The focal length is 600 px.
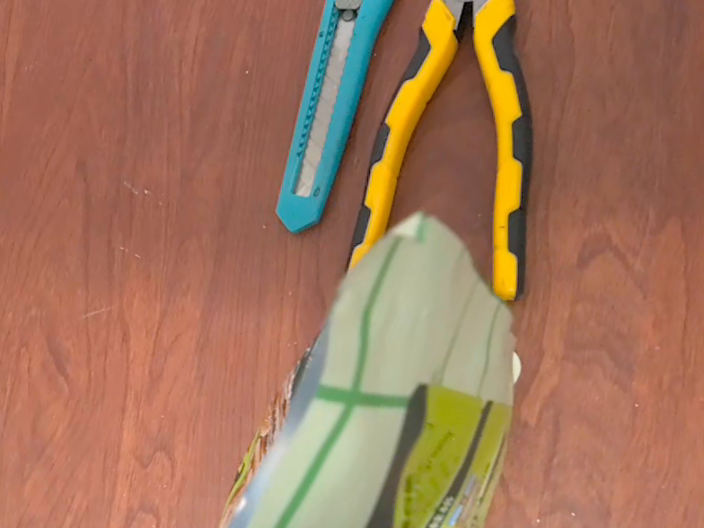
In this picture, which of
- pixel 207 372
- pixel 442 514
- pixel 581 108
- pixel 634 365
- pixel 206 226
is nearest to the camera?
pixel 442 514

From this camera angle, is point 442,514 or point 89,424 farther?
point 89,424

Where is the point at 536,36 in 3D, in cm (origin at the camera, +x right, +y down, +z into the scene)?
(7.6, -9.1, 30.8)

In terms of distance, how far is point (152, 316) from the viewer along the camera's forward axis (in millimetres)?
339

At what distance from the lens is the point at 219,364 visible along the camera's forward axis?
1.045ft

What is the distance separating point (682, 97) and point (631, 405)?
0.116 meters

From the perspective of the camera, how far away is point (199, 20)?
373 millimetres

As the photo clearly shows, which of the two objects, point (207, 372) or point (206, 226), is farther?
point (206, 226)

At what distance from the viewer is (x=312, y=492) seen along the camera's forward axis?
0.092 meters

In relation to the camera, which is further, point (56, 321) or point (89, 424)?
point (56, 321)

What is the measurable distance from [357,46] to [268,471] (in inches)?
10.42

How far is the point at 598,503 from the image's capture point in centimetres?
25.5

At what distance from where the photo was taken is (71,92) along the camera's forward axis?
1.304ft

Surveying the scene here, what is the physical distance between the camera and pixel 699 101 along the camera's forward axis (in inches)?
11.06

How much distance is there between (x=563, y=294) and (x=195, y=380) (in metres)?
0.184

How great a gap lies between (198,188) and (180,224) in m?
0.022

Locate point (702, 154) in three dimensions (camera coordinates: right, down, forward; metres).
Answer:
(0.130, -0.036, 0.276)

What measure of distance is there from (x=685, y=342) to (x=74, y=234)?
1.071 feet

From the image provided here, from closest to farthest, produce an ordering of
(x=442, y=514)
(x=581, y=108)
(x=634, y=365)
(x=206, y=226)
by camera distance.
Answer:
(x=442, y=514) < (x=634, y=365) < (x=581, y=108) < (x=206, y=226)

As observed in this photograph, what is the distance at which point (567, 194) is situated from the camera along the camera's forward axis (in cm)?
28.7

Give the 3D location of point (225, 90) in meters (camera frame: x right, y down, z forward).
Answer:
(-0.076, -0.092, 0.356)

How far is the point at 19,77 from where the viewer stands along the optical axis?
0.418m

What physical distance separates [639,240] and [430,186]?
0.286ft
